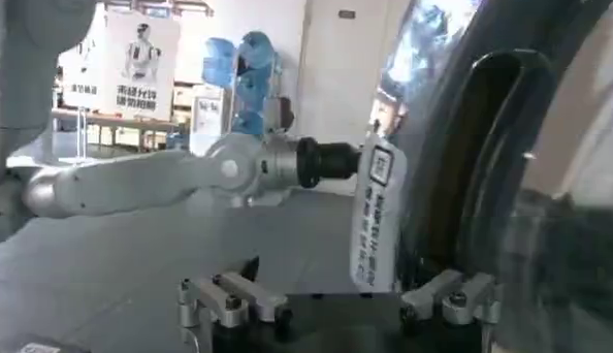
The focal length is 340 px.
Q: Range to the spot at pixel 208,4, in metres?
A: 3.48 metres
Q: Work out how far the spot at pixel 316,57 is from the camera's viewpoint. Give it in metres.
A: 3.40 metres
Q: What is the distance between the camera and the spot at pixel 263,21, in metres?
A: 3.42 metres
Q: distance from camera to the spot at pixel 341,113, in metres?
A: 3.41 metres
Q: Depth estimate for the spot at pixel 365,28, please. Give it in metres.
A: 3.28 metres
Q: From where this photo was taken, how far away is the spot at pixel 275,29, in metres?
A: 3.41 metres
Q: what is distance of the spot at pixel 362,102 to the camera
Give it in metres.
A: 3.36 metres
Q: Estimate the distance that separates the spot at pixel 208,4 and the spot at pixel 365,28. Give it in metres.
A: 1.59 metres
